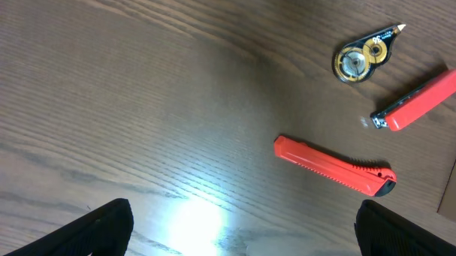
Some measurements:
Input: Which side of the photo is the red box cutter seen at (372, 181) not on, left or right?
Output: left
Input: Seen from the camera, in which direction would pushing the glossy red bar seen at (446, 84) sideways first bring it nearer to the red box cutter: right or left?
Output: left
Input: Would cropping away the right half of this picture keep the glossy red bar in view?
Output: no
